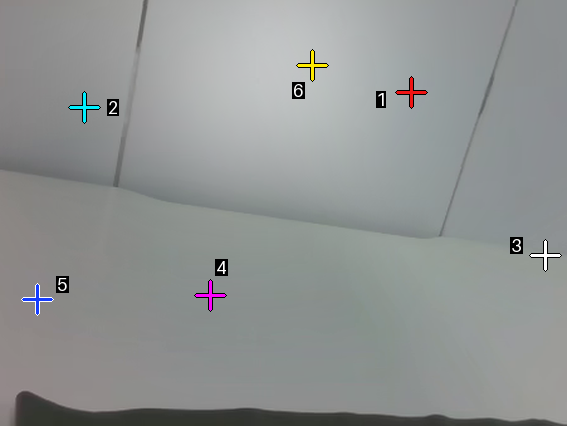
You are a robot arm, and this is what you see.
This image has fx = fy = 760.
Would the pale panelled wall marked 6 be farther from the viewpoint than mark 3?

nope

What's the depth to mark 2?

roughly 78.0 cm

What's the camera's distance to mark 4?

roughly 61.4 cm

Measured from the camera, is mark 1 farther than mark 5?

yep

